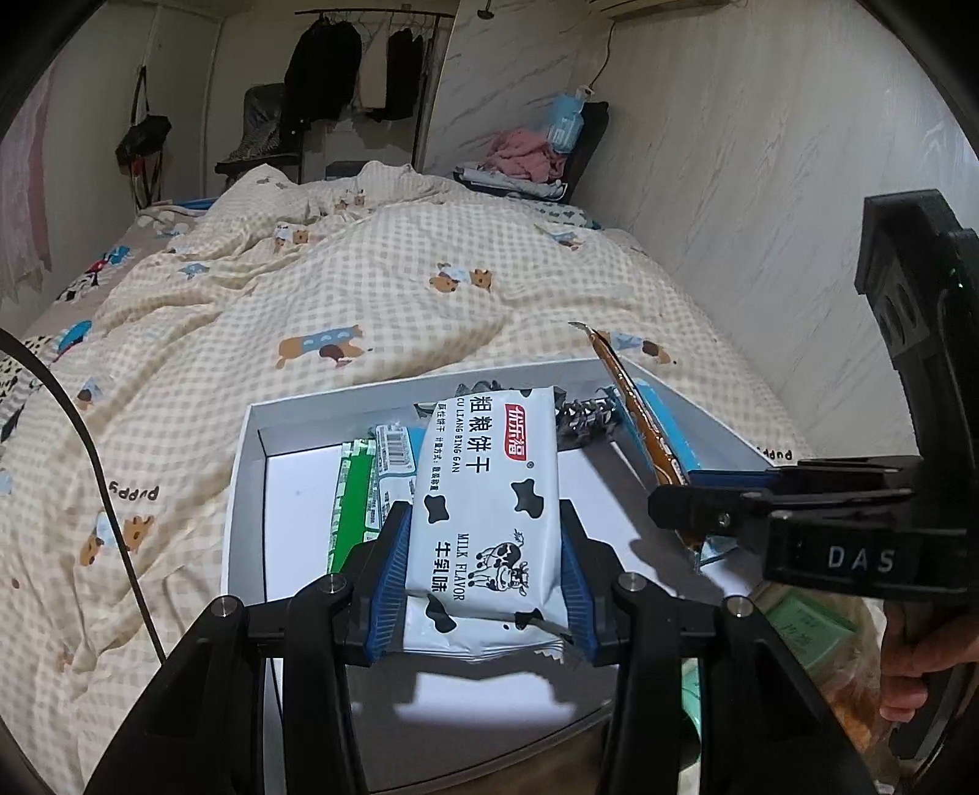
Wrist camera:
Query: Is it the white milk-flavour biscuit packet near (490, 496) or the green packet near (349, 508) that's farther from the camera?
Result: green packet
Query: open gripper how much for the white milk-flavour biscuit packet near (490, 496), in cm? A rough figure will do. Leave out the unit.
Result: 4
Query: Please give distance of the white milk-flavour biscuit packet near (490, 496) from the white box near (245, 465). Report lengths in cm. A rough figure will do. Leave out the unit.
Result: 12
